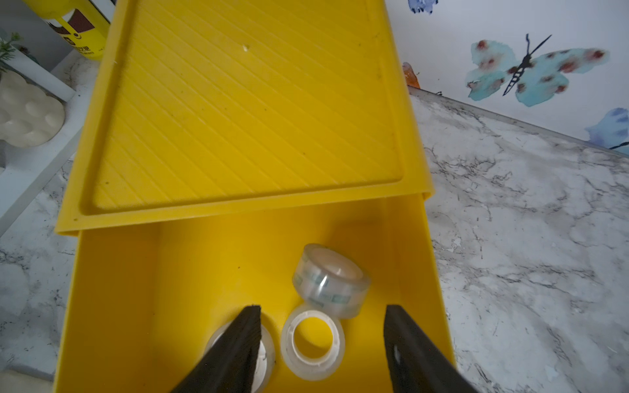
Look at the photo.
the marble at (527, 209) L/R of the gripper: right
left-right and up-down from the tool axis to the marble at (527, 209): 30.6 cm right, then 7.3 cm down
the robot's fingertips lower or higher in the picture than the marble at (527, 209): lower
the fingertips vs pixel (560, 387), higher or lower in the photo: higher
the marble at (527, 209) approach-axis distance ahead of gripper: 21.8 cm
